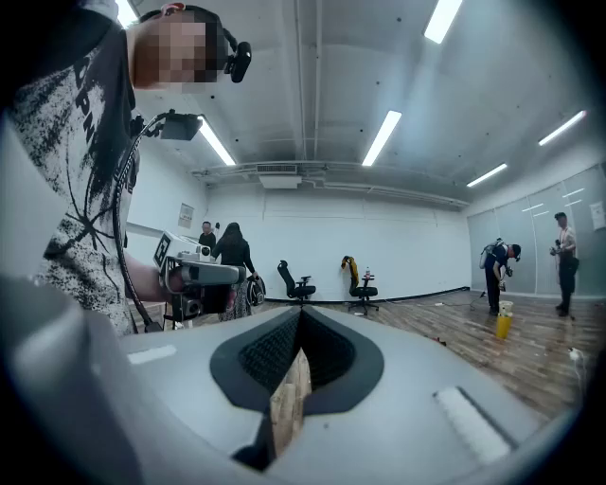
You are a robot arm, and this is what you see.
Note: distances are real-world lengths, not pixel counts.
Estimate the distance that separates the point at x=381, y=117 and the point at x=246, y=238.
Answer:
around 4029 millimeters
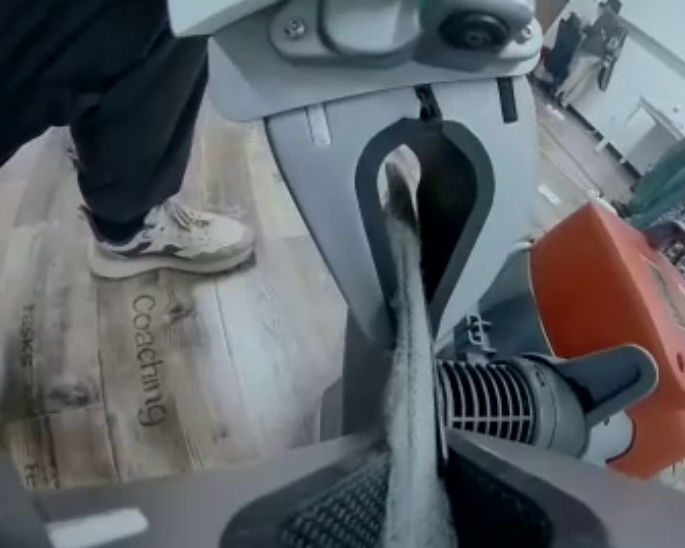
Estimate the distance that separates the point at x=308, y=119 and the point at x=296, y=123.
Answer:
around 4 millimeters
